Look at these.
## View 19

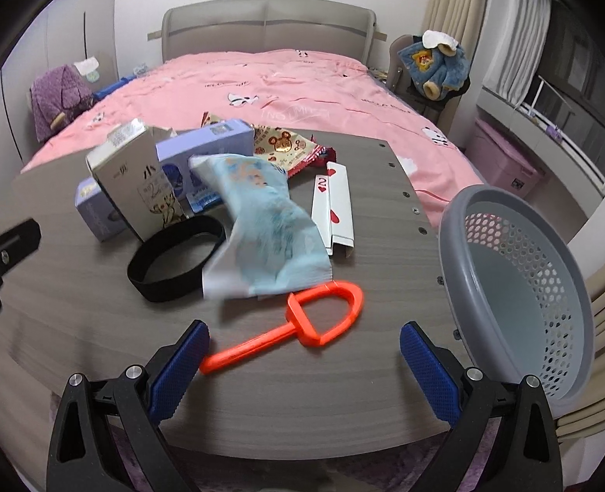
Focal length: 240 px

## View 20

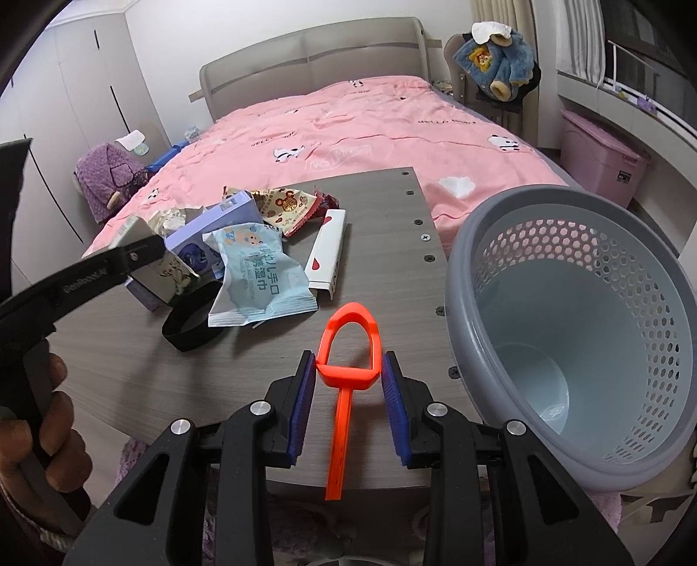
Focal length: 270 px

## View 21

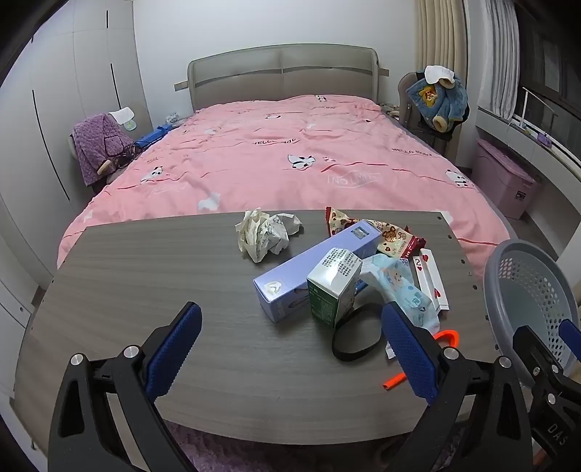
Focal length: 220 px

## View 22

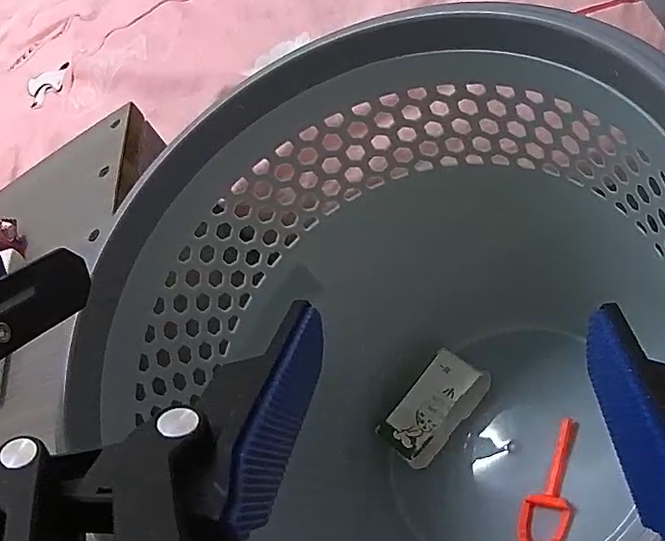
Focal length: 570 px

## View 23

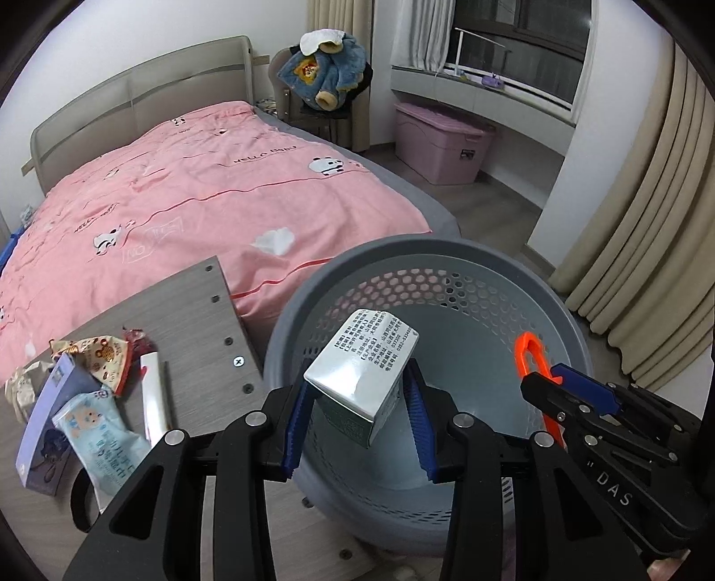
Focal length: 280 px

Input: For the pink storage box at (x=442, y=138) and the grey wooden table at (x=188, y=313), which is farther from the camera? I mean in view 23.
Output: Of the pink storage box at (x=442, y=138) and the grey wooden table at (x=188, y=313), the one with the larger depth is the pink storage box.
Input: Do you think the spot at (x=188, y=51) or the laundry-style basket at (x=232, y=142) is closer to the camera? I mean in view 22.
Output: Of the laundry-style basket at (x=232, y=142) and the spot at (x=188, y=51), the one nearer the lens is the laundry-style basket at (x=232, y=142).
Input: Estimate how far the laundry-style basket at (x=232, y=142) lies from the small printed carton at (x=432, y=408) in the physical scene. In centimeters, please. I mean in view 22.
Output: The segment joining the small printed carton at (x=432, y=408) and the laundry-style basket at (x=232, y=142) has a length of 22.4 cm.
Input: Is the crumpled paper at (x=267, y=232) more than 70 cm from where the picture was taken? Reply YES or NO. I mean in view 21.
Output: NO.
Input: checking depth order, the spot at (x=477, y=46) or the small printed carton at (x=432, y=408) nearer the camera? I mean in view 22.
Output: Checking the spot at (x=477, y=46) against the small printed carton at (x=432, y=408), the one with less depth is the spot at (x=477, y=46).
